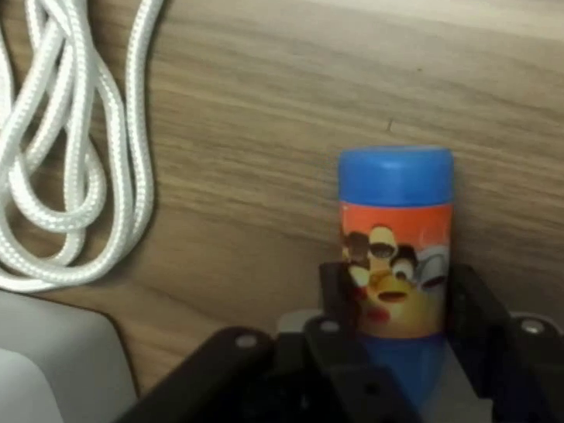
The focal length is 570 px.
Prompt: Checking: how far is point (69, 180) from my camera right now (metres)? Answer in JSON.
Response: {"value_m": 0.191}

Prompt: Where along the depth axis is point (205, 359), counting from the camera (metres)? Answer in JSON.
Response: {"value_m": 0.113}

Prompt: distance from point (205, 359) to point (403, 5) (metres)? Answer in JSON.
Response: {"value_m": 0.120}

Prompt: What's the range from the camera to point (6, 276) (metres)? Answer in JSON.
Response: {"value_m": 0.212}

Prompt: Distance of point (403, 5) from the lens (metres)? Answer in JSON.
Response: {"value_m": 0.171}

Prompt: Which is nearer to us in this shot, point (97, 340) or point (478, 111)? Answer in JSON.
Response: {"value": "point (478, 111)"}

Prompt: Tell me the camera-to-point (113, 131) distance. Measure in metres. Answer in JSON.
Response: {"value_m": 0.192}

